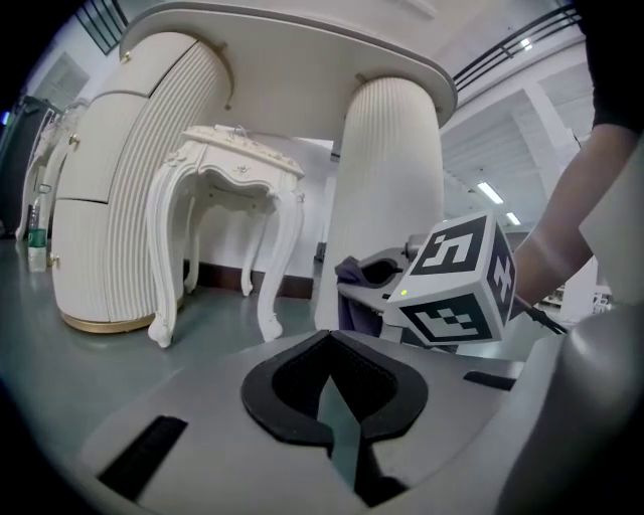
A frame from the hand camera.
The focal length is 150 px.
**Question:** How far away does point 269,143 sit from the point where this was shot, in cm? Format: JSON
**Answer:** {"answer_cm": 59.8}

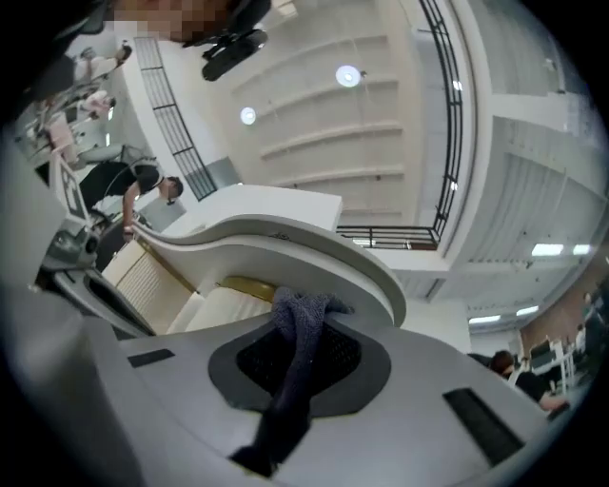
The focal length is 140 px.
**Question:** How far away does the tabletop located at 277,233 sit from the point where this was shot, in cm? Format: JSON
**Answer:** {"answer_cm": 12.3}

